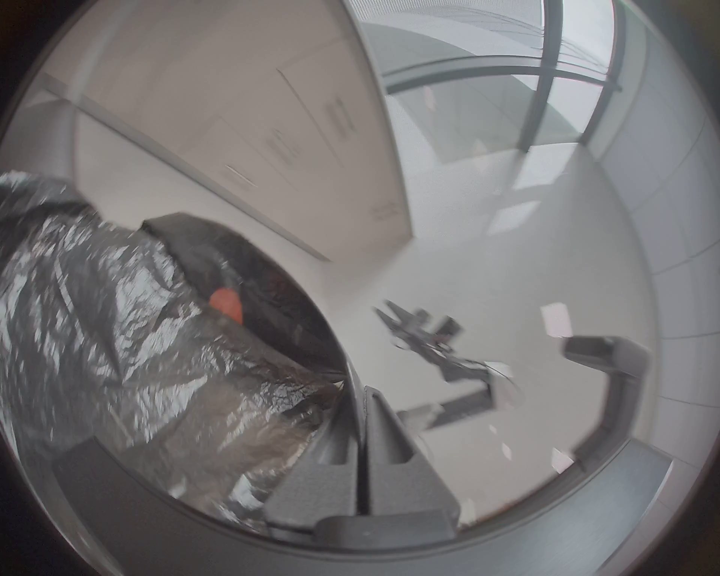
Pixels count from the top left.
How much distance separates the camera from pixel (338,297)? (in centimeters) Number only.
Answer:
149.6
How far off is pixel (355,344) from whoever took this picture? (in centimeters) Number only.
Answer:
138.3
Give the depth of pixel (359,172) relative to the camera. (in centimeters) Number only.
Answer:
73.8
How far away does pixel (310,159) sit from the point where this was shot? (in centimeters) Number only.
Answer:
63.3
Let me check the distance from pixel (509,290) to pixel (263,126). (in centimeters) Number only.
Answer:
152.1
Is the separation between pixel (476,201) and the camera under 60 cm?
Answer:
no
